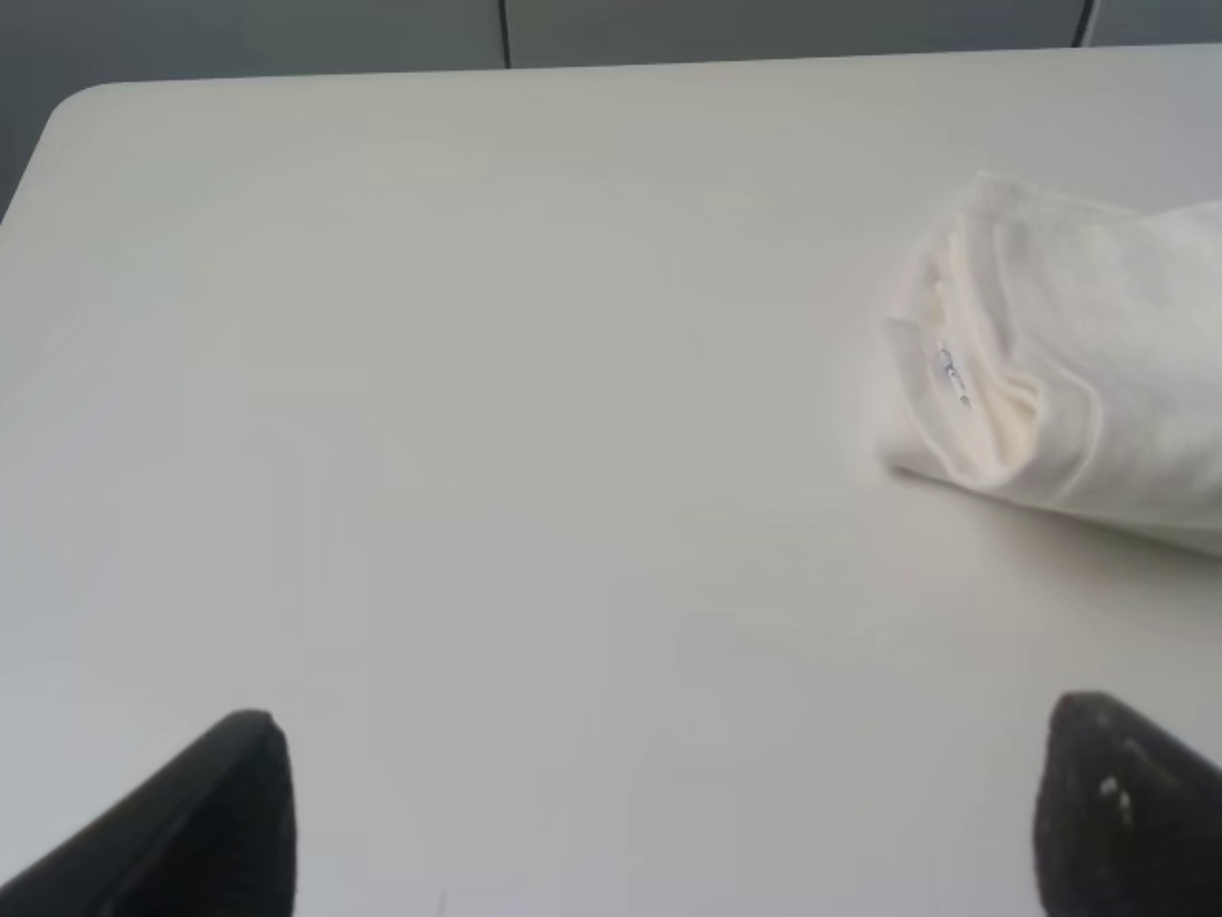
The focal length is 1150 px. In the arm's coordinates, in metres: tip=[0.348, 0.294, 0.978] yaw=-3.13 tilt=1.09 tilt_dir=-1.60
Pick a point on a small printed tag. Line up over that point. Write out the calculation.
Small printed tag: pixel (949, 365)
Where the gripper would land: below the image
Gap right in the image ≈ 0.149 m
Gap up in the image ≈ 0.273 m
Image right, in the arm's axes = (cos(yaw), sin(yaw)) = (cos(-3.13), sin(-3.13)) = (-1.000, -0.012)
Image up, in the arm's axes = (-sin(yaw), cos(yaw)) = (0.012, -1.000)
Move = gap right × image right + gap up × image up = 0.149 × (-1.000, -0.012) + 0.273 × (0.012, -1.000) = (-0.146, -0.275) m
Goal = tip + move = (0.348, 0.294) + (-0.146, -0.275) = (0.202, 0.019) m
Length of the move = √((-0.146)² + (-0.275)²) = 0.311 m
Lined up to begin with (within 0.02 m)? 0.311 ≥ 0.02, so no
